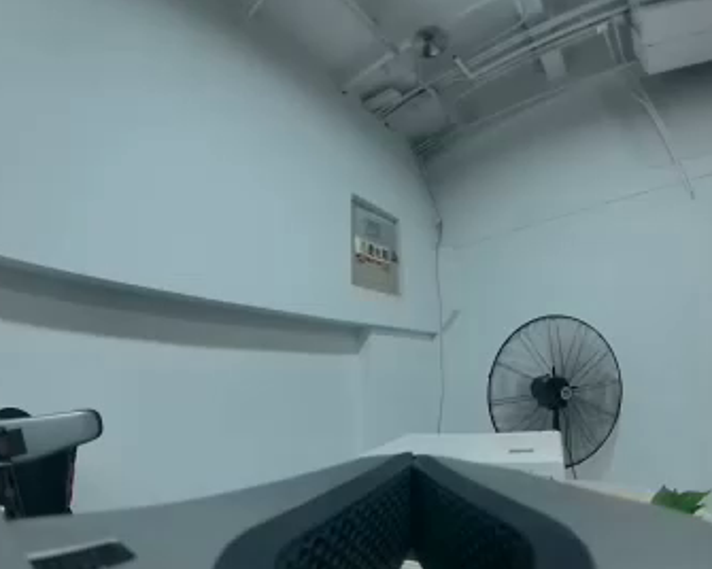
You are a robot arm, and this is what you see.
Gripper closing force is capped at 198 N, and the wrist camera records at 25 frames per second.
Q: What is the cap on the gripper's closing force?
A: 198 N
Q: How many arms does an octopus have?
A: Eight
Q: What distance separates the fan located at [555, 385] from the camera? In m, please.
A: 1.41 metres
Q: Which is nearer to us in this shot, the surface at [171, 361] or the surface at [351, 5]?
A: The surface at [171, 361]
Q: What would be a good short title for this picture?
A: Gripper's View of a Pale Workroom
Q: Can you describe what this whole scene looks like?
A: It is an indoor room with pale walls and a high ceiling with exposed pipes or conduits. A large black round fan stands near the right-hand wall, and a small recessed panel is set high in the wall to its left. Dark gripper parts fill the bottom of the view, with a bit of green leaf at the lower right.
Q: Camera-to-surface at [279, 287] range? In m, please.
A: 1.43 metres
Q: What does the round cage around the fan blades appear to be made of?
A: Thin black metal wire
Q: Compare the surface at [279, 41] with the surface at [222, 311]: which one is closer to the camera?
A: The surface at [222, 311]
